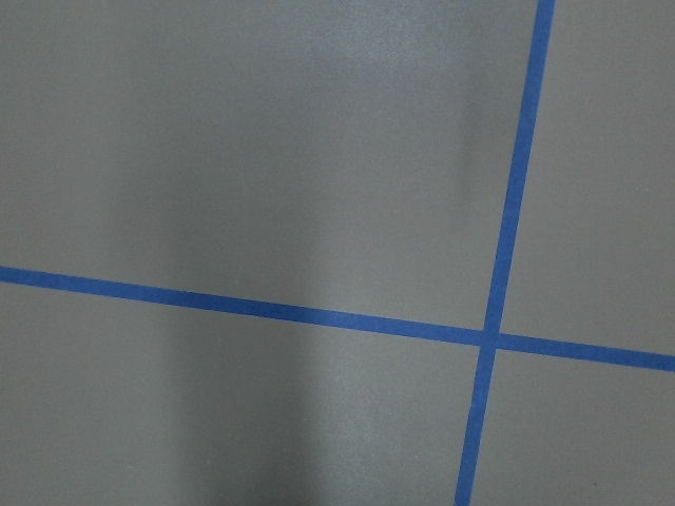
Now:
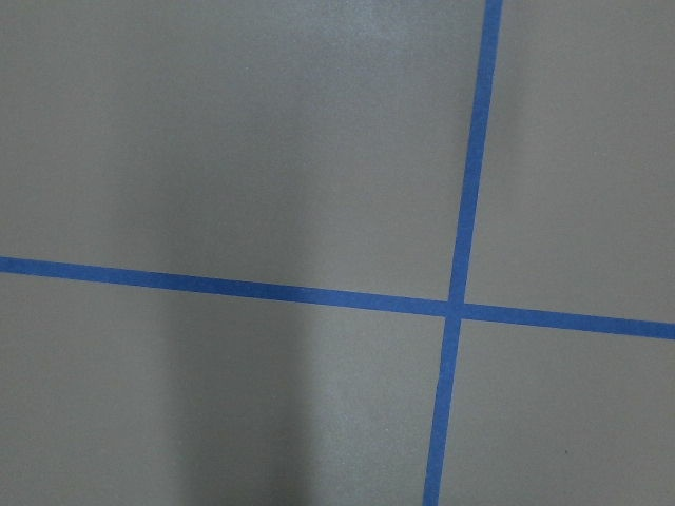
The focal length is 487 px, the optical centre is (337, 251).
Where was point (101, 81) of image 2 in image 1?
[142, 99]
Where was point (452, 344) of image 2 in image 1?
[486, 373]
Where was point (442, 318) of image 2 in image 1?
[476, 347]
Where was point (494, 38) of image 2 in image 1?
[540, 67]
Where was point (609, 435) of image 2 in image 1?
[639, 470]
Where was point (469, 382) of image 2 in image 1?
[501, 411]
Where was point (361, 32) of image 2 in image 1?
[405, 57]
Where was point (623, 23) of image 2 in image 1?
[673, 56]
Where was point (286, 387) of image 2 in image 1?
[317, 410]
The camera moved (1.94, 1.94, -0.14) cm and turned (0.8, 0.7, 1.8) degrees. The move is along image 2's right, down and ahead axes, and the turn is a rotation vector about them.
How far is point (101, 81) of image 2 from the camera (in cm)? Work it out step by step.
Match in image 1: (142, 99)
Lens distortion: small
Corrected for the turn = (142, 99) rotated by (-0.8, -0.7, -1.8) degrees = (131, 112)
Shift in y = 112 - 81 = 31 px
Pixels from centre = 112 - 251 = -139 px
Depth = (focal length × move down - pixels from centre × move ahead) / shift = (487 × 1.94 - (-139) × (-0.14)) / 31 = (944.78 - 19.46) / 31 = 925.32 / 31 = 29.8 cm
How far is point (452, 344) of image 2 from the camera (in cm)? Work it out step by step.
Match in image 1: (486, 373)
Lens distortion: small
Corrected for the turn = (486, 373) rotated by (-0.8, -0.7, -1.8) degrees = (484, 375)
Shift in x = 484 - 452 = 32 px
Pixels from centre = 484 - 337 = 147 px
Depth = (focal length × move right - pixels from centre × move ahead) / shift = (487 × 1.94 - 147 × (-0.14)) / 32 = (944.78 - (-20.58)) / 32 = 965.36 / 32 = 30.2 cm
